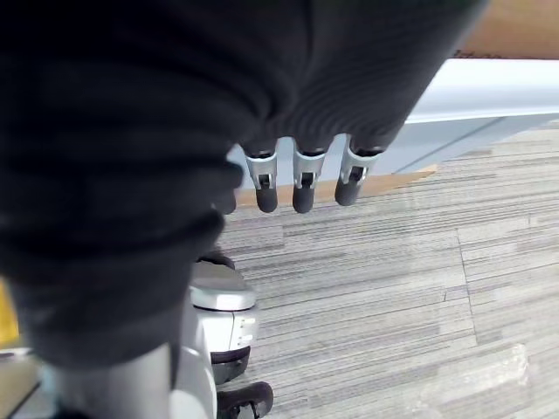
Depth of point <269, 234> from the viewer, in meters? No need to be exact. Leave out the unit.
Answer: 0.64
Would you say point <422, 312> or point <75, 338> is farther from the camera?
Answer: point <422, 312>
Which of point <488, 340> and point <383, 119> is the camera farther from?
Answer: point <488, 340>
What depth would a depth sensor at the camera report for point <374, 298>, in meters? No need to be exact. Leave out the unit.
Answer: 0.67
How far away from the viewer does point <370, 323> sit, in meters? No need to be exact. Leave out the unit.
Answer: 0.67
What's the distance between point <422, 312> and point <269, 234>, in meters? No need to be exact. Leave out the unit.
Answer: 0.43
